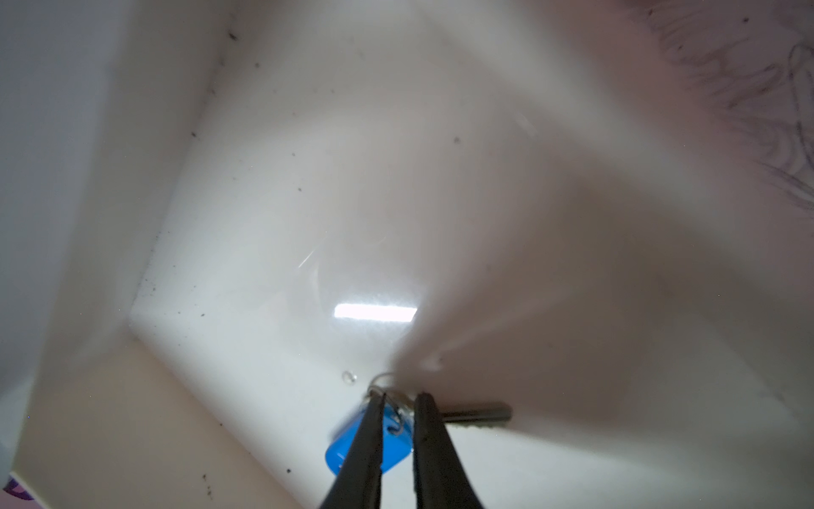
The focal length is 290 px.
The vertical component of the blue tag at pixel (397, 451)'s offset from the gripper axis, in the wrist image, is 2 centimeters down.
